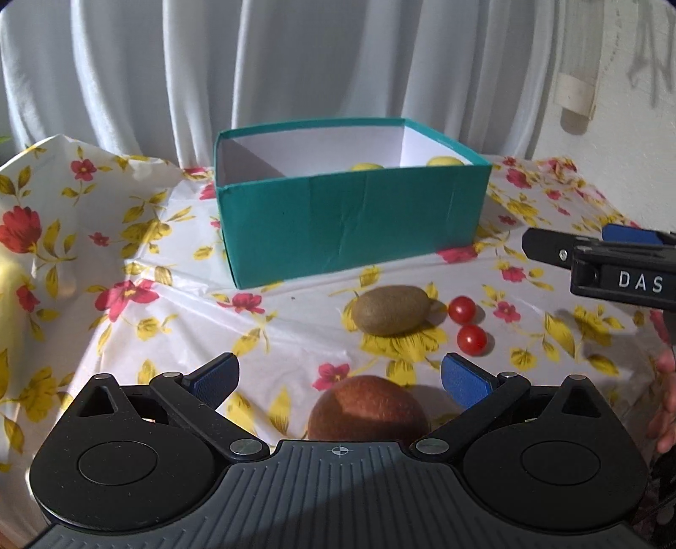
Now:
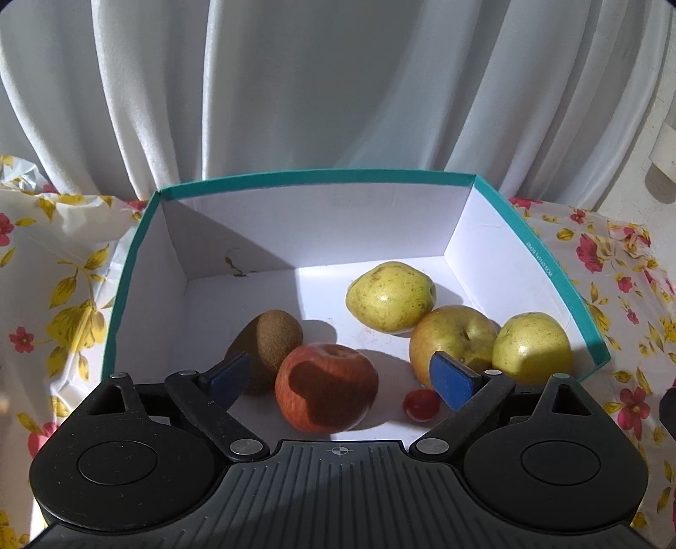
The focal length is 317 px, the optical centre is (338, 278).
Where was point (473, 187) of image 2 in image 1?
[405, 126]
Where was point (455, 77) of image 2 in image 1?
[390, 72]
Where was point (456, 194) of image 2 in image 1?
[395, 131]
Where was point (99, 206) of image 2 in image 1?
[161, 163]
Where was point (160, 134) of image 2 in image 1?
[203, 119]
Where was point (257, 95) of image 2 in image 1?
[267, 94]
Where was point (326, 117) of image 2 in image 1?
[310, 108]
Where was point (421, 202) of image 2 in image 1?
[374, 138]
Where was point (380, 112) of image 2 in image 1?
[345, 102]
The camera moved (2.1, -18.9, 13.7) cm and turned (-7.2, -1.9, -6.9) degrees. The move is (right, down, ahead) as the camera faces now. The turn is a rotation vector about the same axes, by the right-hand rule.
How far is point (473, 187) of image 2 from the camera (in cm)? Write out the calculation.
In image 1: (405, 126)
Lens distortion: too large to triangulate
Depth by eye ~ 27.2 cm
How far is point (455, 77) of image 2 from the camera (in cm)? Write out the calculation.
In image 1: (390, 72)
Lens distortion: too large to triangulate
Depth by eye ~ 31.5 cm
